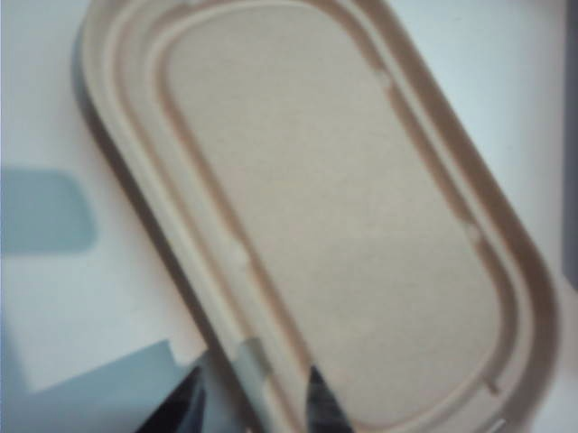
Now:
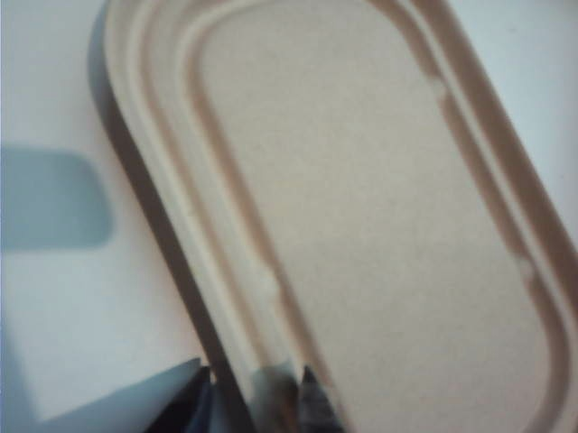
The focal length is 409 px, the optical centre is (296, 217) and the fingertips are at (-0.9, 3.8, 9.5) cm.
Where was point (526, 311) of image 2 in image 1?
[475, 270]
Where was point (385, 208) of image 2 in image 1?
[341, 184]
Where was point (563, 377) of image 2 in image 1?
[511, 325]
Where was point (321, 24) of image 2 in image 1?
[271, 31]
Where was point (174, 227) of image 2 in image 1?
[153, 210]
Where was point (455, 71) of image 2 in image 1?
[399, 63]
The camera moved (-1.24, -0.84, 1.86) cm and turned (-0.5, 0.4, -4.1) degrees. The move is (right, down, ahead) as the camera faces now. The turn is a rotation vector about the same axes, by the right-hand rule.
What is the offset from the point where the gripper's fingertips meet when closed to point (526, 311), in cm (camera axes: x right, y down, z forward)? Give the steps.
Match in image 1: (475, 270)
Lens distortion: small
Without the rotation = (475, 270) rotated by (0.5, -0.4, 4.1) degrees = (467, 279)
Disparity in x = 467 - 526 = -59 px
Pixels from centre = 467 - 296 = 171 px
Depth = (focal length * move right - pixels from centre * move ahead) / disparity = (409 * (-1.24) - 171 * 1.86) / (-59) = (-507.16 - 318.06) / (-59) = -825.22 / (-59) = 14.0 cm
Right of the camera = (x - centre x) * depth / focal length = (526 - 296) * 14.0 / 409 = 7.9 cm
Down from the camera = (y - centre y) * depth / focal length = (311 - 217) * 14.0 / 409 = 3.2 cm
From the fingertips = (right, down, depth) - fingertips = (7.9, 3.2, 14.0) - (-0.9, 3.8, 9.5) = (8.8, -0.6, 4.5) cm
Between the fingers? no
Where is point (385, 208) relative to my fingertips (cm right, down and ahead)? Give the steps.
Match in image 1: (341, 184)
Lens distortion: small
Without the rotation = (341, 184) rotated by (0.5, -0.4, 4.1) degrees = (341, 184)
Disparity in x = 341 - 385 = -44 px
Pixels from centre = 341 - 296 = 45 px
Depth = (focal length * move right - pixels from centre * move ahead) / disparity = (409 * (-1.24) - 45 * 1.86) / (-44) = (-507.16 - 83.7) / (-44) = -590.86 / (-44) = 13.4 cm
Right of the camera = (x - centre x) * depth / focal length = (385 - 296) * 13.4 / 409 = 2.9 cm
Down from the camera = (y - centre y) * depth / focal length = (208 - 217) * 13.4 / 409 = -0.3 cm
From the fingertips = (right, down, depth) - fingertips = (2.9, -0.3, 13.4) - (-0.9, 3.8, 9.5) = (3.8, -4.1, 3.9) cm
Between the fingers? no
